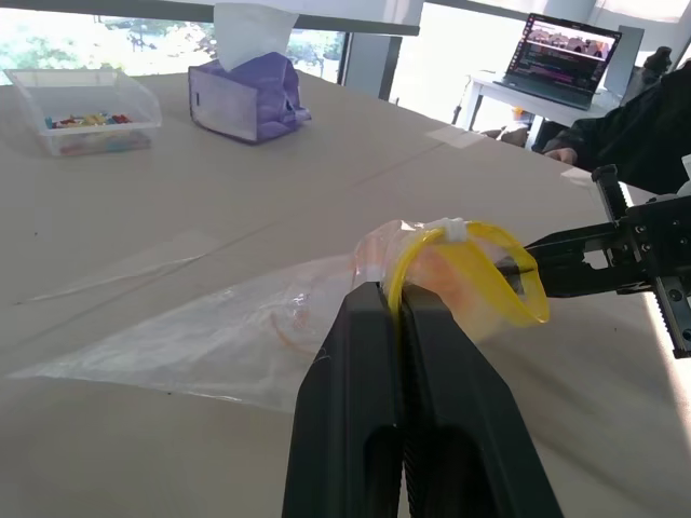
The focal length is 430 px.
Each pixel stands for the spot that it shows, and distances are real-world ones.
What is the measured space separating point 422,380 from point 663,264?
0.194 m

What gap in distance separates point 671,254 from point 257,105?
1.189ft

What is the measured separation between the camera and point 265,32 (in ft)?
1.519

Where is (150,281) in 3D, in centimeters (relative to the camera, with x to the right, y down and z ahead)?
(-11.2, 0.9, 24.7)

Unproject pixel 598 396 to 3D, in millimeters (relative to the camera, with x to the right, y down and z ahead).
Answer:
(129, 67, 216)

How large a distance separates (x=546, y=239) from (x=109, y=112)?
16.69 inches

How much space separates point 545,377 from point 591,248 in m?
0.071

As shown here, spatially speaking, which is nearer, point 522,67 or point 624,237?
point 624,237

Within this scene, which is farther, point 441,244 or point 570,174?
point 570,174

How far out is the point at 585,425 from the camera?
202mm

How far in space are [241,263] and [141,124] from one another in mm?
206

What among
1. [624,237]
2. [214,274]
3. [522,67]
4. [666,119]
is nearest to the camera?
[624,237]

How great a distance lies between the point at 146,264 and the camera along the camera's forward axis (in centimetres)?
25.9

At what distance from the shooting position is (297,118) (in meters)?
0.506

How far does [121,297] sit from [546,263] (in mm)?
228

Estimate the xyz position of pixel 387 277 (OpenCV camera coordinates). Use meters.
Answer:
(0.009, 0.003, 0.089)

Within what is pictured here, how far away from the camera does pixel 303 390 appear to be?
0.222ft

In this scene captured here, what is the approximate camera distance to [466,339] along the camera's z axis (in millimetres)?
71

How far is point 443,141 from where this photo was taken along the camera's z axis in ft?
1.898

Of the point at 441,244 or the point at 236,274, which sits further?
the point at 236,274

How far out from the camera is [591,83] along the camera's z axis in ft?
4.566

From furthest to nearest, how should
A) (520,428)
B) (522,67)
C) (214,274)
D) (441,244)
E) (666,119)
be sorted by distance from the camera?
(522,67) → (666,119) → (214,274) → (441,244) → (520,428)

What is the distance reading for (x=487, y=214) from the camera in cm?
39.3
